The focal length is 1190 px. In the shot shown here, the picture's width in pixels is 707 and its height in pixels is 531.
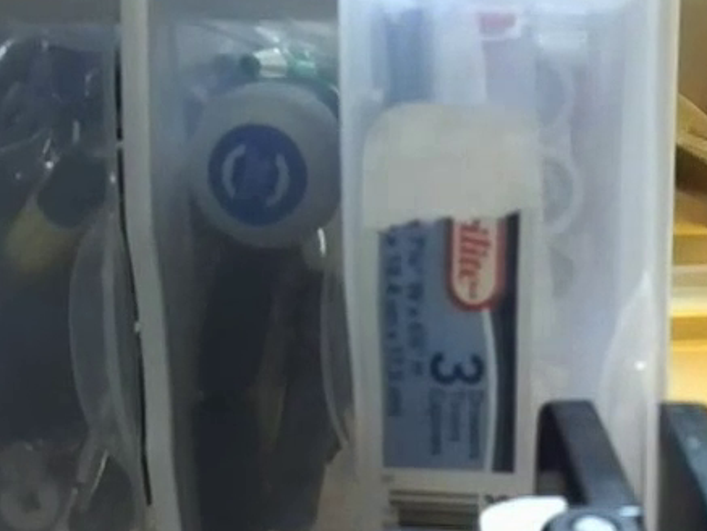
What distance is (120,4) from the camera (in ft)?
0.845

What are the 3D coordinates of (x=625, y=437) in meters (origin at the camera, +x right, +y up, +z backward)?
(0.039, -0.025, -0.167)

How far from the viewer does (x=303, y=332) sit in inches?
10.31

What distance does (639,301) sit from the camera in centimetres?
16.6

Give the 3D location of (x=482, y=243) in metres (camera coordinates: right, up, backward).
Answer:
(0.018, 0.003, -0.167)

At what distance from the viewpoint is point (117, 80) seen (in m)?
0.262

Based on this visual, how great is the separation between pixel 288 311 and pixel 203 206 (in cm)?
2.9

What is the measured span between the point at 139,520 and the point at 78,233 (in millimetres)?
66

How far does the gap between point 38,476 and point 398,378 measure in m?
0.134

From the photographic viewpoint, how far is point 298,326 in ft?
0.861

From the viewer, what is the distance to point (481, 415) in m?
0.169

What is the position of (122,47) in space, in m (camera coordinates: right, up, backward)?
(-0.048, 0.045, -0.256)

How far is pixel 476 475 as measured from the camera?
6.72 inches

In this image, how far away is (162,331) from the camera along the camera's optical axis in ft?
0.865

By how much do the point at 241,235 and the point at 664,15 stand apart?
0.121 metres

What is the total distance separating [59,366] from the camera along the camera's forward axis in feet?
0.883

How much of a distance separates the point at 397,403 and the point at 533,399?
2.0cm

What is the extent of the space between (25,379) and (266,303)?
0.192 feet
